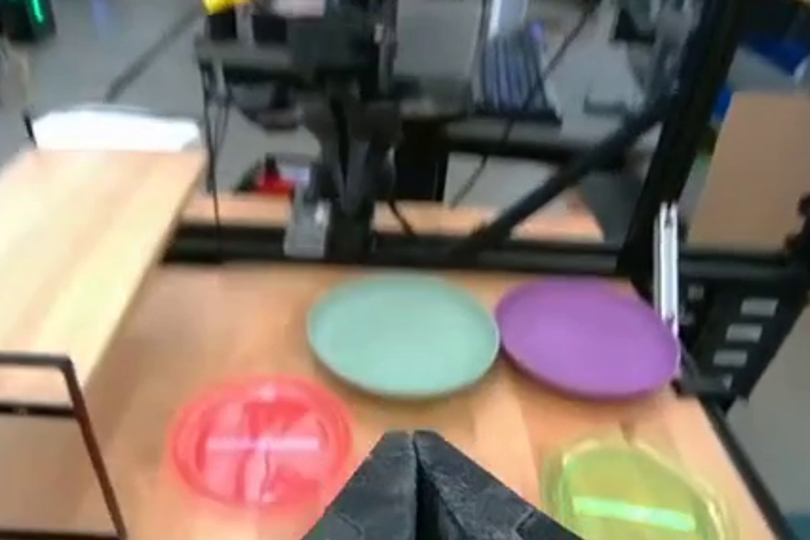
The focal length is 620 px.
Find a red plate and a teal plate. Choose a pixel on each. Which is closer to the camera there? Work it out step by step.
Red plate: pixel (259, 445), depth ≈ 54.3 cm
Teal plate: pixel (402, 333), depth ≈ 66.2 cm
Compare the depths: 54.3 < 66.2
Answer: red plate
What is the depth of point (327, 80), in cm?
45.9
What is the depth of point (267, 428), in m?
0.557
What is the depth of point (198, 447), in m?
0.537
